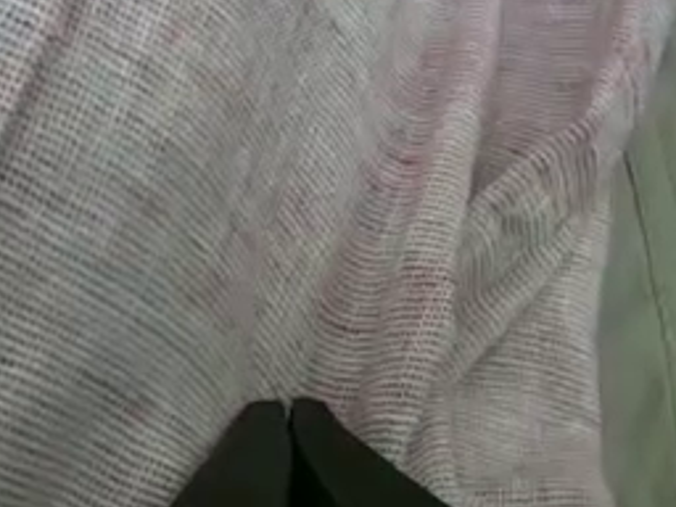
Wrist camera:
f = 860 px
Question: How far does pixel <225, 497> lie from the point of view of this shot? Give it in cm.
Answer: about 8 centimeters

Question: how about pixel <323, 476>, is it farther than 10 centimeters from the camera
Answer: nope

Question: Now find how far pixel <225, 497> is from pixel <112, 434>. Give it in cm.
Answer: about 2 centimeters

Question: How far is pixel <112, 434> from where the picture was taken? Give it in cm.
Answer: about 9 centimeters

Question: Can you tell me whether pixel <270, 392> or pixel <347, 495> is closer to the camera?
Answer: pixel <347, 495>

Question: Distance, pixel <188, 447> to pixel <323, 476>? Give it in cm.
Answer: about 2 centimeters

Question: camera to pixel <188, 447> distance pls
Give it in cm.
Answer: about 10 centimeters

